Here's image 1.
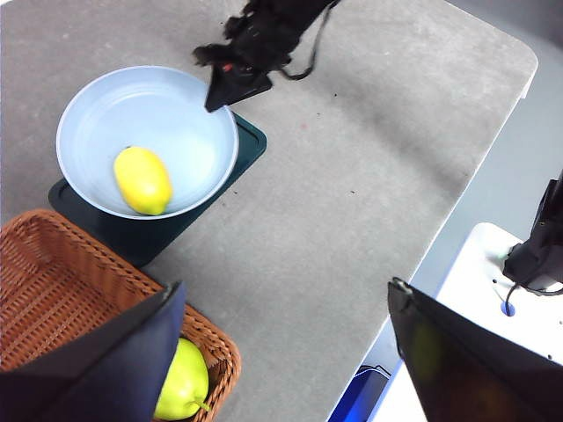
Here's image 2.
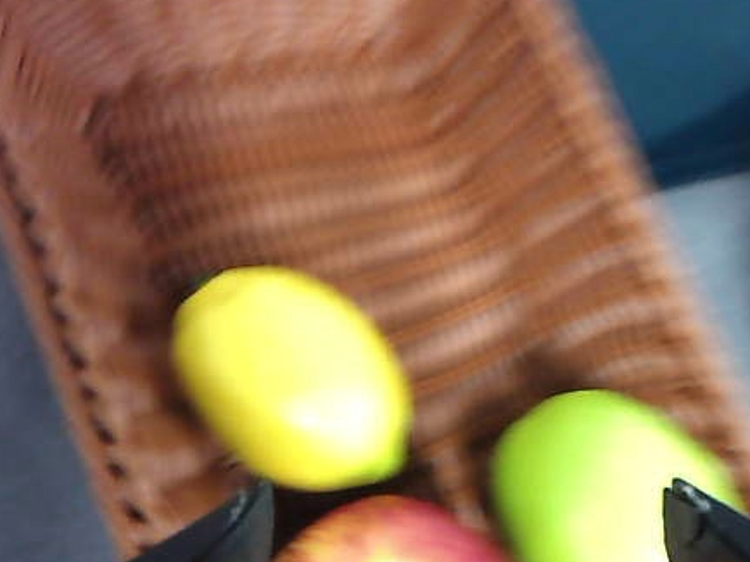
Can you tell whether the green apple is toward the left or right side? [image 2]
right
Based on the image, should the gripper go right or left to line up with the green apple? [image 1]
left
